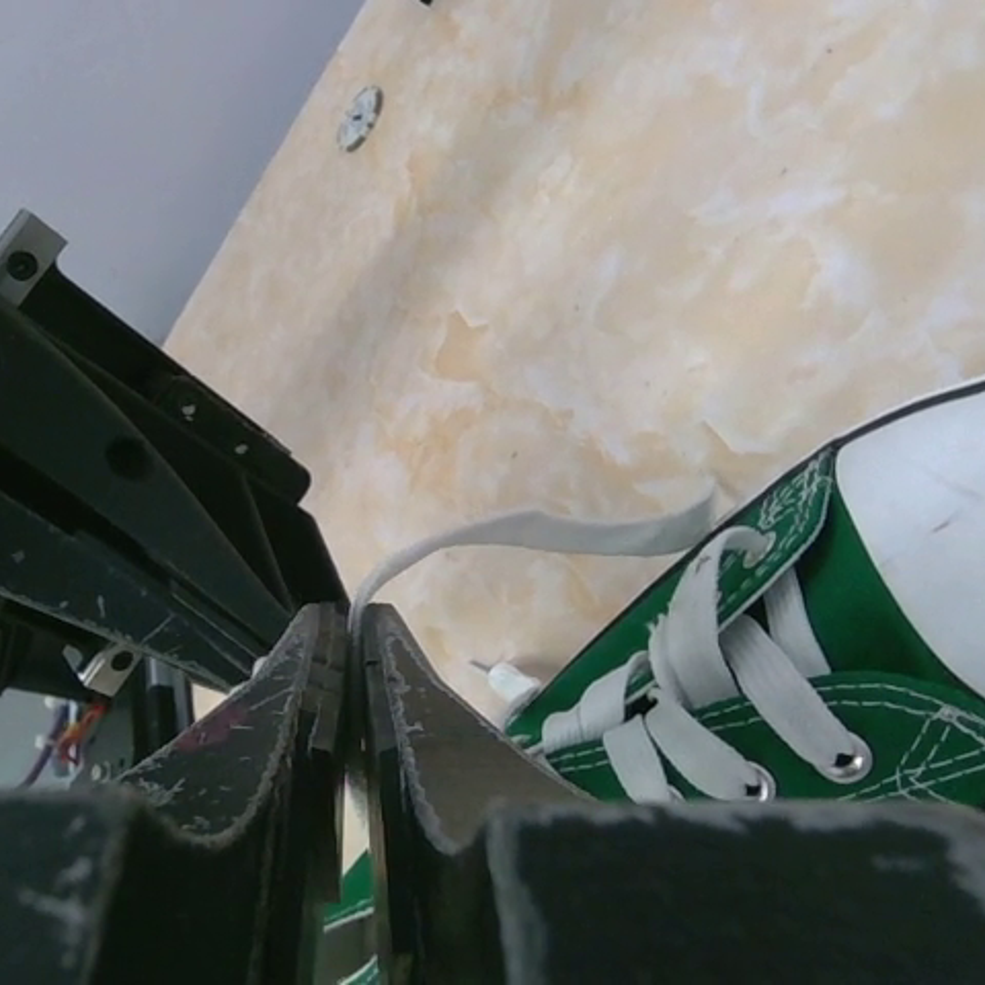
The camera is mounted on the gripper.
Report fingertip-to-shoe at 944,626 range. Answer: about 102 mm
